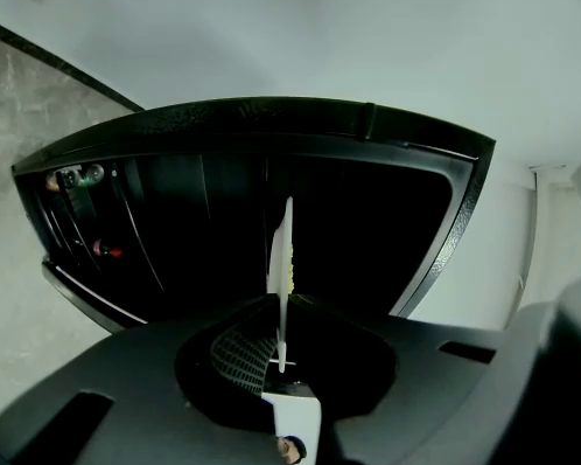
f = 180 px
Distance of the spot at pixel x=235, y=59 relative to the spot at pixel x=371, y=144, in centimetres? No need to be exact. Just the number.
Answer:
59
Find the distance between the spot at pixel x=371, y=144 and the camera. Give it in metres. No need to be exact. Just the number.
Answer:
0.09
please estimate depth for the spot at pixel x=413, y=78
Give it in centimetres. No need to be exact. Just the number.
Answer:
36
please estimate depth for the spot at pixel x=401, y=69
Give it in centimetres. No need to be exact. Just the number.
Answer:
34
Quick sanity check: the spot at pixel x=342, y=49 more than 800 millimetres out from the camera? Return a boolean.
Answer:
false
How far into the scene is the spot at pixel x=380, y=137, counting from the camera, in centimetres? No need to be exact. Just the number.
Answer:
9
